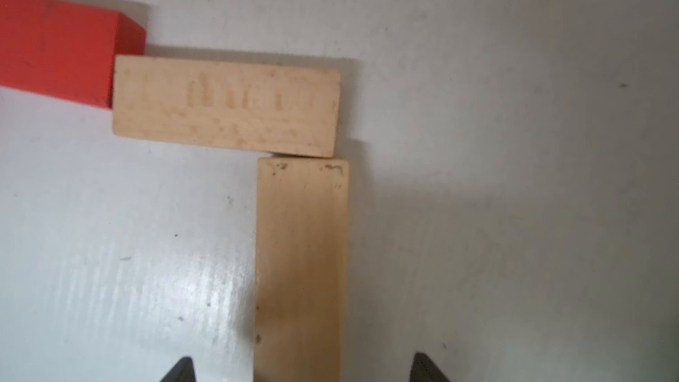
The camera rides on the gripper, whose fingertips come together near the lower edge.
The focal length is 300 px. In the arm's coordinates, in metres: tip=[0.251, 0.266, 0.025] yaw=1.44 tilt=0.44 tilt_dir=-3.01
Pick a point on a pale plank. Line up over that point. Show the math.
Pale plank: pixel (298, 303)
Going straight down, the gripper lands at: (296, 376)
Error right in the image ≈ 0.000 m
Error up in the image ≈ 0.022 m
Image right, in the arm's axes = (cos(yaw), sin(yaw)) = (cos(1.44), sin(1.44)) = (0.130, 0.991)
Image up, in the arm's axes = (-sin(yaw), cos(yaw)) = (-0.991, 0.130)
Move = error right * image right + error up * image up = 0.000 * (0.130, 0.991) + 0.022 * (-0.991, 0.130) = (-0.022, 0.003) m
New position = tip + move = (0.251, 0.266) + (-0.022, 0.003) = (0.229, 0.269) m
Length of the move = sqrt((-0.022)^2 + 0.003^2) = 0.022 m
Lined up before moving (within 0.02 m)? 0.022 >= 0.02, so no
